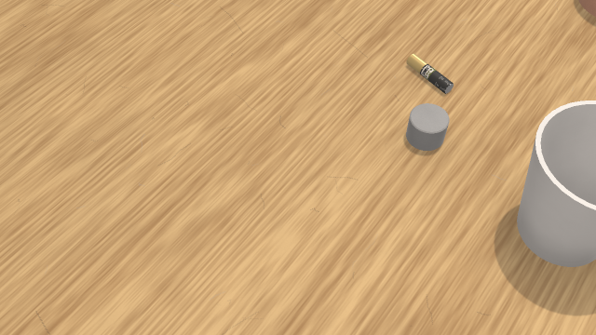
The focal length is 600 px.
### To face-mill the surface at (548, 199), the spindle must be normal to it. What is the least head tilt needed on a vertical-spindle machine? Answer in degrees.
82

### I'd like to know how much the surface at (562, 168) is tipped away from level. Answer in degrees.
81

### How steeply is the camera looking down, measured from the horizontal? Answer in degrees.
54

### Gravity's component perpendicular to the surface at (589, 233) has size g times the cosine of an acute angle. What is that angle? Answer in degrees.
82

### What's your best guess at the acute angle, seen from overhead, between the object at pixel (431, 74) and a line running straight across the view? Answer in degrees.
52

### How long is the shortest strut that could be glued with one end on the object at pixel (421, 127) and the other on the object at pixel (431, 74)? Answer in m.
0.032

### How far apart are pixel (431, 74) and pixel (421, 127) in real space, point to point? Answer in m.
0.070

